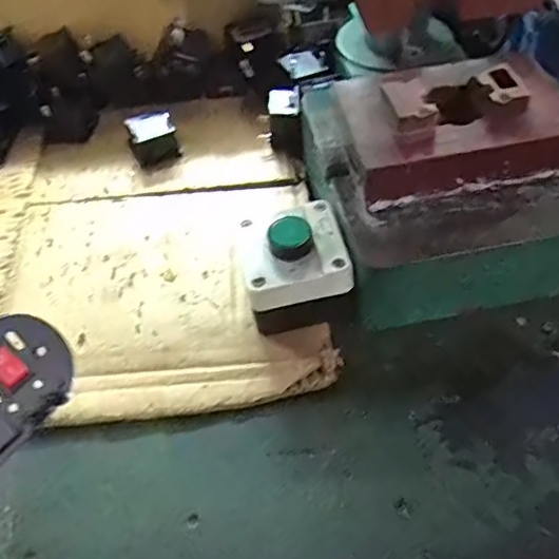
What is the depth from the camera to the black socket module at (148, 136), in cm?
51.5
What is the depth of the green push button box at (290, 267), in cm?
40.1
